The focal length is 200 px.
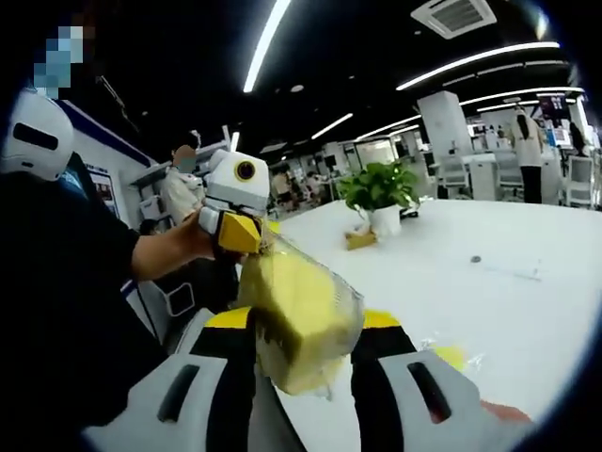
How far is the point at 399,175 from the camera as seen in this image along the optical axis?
0.707 m

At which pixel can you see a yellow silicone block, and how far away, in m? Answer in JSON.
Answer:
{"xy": [306, 306], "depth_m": 0.072}

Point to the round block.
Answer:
(451, 356)

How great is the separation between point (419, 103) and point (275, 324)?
6.048 metres

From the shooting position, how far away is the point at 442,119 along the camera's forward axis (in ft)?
11.977

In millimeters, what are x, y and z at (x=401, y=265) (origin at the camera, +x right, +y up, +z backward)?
(308, -133, -559)

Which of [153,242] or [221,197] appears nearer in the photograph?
[221,197]

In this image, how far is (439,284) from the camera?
0.395m

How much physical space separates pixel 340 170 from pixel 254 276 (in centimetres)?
572.3

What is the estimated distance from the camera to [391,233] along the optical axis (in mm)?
794

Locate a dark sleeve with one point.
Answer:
[66,282]

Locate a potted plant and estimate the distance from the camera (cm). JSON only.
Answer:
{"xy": [381, 187], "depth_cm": 72.3}

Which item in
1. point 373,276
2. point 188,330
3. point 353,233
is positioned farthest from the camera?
point 353,233

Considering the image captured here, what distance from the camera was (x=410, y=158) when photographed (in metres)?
4.615

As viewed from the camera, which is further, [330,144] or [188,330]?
[330,144]

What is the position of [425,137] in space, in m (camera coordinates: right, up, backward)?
(3.370, 2.317, -4.346)

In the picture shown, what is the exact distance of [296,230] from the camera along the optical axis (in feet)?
4.596

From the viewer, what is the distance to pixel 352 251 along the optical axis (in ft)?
2.555

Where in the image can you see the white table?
(489, 282)

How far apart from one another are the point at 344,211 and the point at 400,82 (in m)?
3.571

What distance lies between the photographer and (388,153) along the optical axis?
15.794ft

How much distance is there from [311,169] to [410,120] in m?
3.336
